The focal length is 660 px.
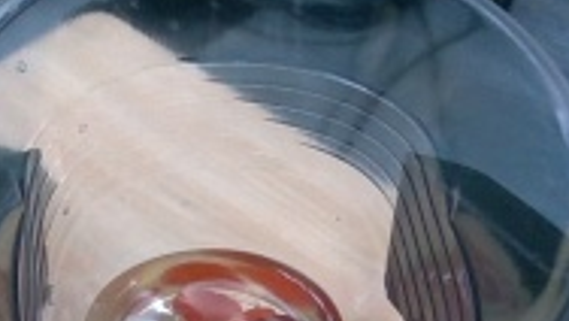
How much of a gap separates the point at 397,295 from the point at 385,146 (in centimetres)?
3.1

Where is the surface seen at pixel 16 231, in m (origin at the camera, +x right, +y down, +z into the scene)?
(-0.050, 0.013, 0.116)

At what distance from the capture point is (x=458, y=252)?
0.390 ft

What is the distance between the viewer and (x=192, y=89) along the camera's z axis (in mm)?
156

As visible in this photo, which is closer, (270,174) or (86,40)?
(86,40)

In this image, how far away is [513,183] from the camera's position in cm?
10.5

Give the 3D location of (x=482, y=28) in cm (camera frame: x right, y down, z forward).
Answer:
(3.1, -2.1, 11.6)

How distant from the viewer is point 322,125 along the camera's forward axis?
0.158 meters

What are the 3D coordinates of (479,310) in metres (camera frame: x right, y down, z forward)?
(0.029, 0.023, 0.106)

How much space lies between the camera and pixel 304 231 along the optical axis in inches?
6.41

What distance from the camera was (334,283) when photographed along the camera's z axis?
15.4 centimetres

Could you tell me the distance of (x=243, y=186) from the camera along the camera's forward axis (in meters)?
0.164

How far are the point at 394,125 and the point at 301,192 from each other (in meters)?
0.031

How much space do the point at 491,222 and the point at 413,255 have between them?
0.029 meters

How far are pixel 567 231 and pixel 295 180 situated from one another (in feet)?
0.255

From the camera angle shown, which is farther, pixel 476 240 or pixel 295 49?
pixel 295 49

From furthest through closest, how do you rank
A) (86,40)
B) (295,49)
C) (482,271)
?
(295,49), (86,40), (482,271)

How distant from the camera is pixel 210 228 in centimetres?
16.4

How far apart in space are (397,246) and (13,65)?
0.276ft

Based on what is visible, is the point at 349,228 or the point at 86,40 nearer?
the point at 86,40

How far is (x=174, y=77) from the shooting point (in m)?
0.152

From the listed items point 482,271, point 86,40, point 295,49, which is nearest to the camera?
point 482,271
